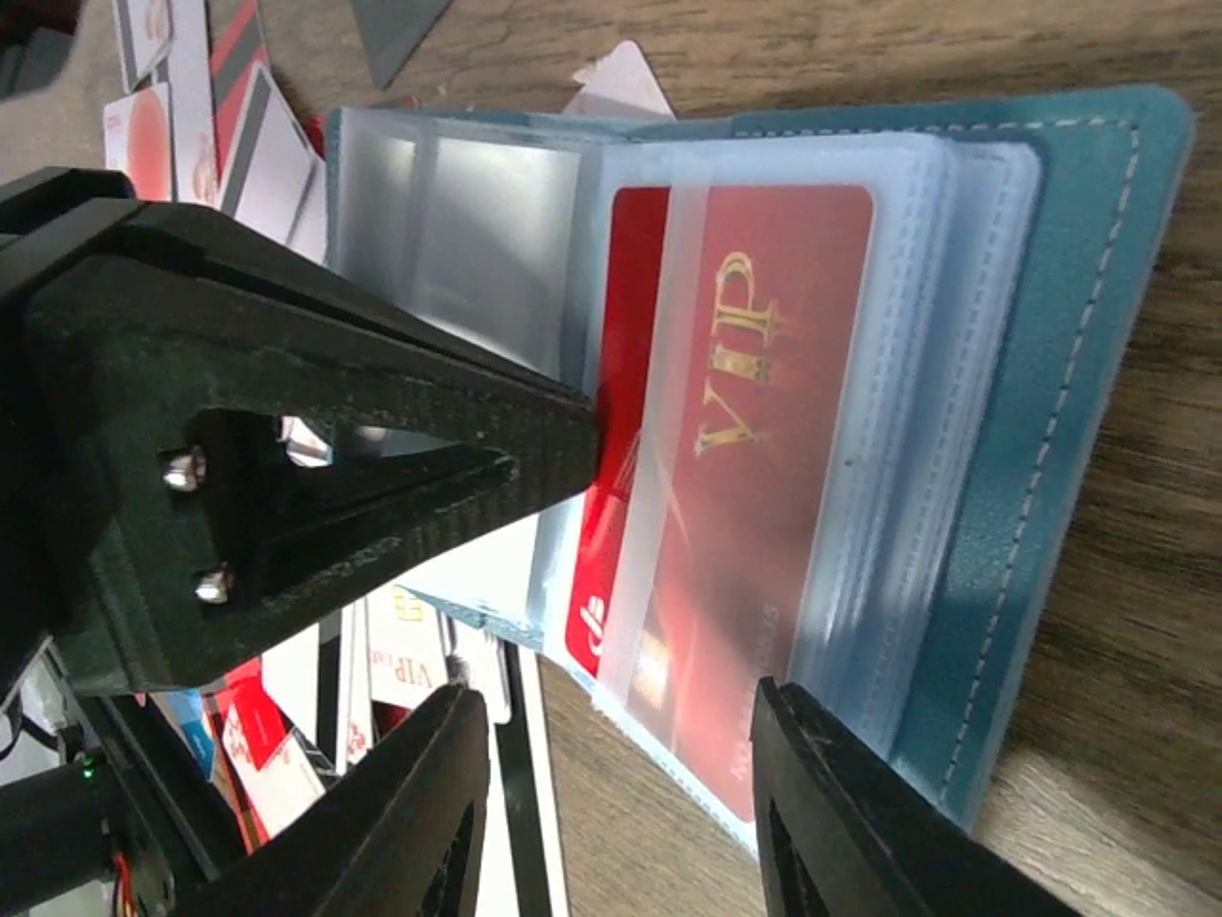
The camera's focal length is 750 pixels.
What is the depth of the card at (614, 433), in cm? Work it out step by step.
True span ~ 7.9 cm
Edge pixels: (588, 670), (642, 190)
Apparent span = sqrt((642 - 588)**2 + (670 - 190)**2) = 483 px
Depth = focal length * true span / apparent span = 750 * 7.9 / 483 = 12.3 cm
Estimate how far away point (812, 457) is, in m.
0.089
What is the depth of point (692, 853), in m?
0.139
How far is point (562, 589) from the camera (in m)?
0.137
